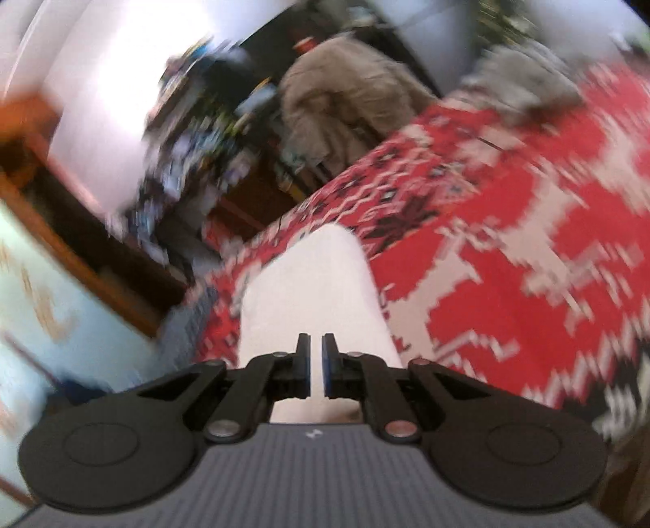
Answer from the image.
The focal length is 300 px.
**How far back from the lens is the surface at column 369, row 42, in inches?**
Its depth is about 48.6 inches.

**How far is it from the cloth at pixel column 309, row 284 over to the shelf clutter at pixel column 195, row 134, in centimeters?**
About 205.6 centimeters.

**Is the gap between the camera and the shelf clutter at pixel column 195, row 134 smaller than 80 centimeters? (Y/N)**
N.

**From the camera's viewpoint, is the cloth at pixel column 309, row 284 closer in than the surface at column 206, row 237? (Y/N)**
Y.

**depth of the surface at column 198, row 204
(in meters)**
I'd estimate 1.951 meters.

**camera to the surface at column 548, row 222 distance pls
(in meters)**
I'd say 0.179 meters.

